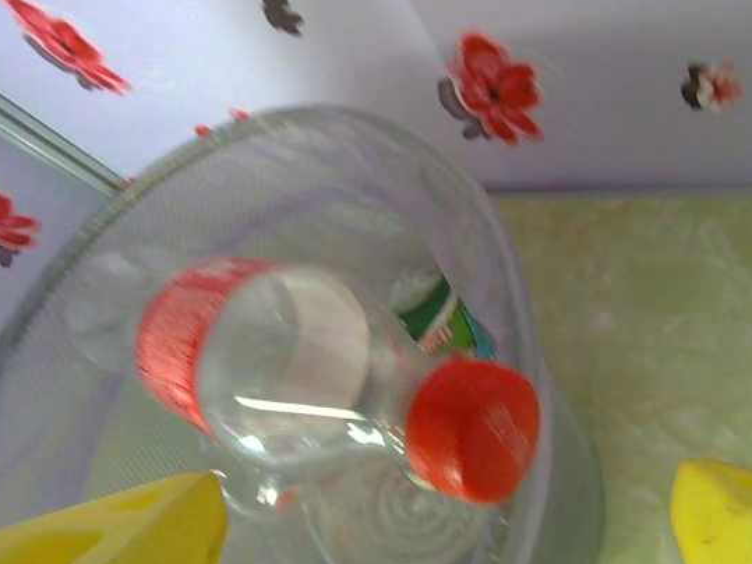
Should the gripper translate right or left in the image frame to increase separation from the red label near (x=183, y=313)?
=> Right.
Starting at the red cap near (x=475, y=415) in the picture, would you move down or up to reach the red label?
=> Up.
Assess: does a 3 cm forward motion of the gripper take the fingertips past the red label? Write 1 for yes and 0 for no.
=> 0
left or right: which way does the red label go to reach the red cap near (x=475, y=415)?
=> Right.
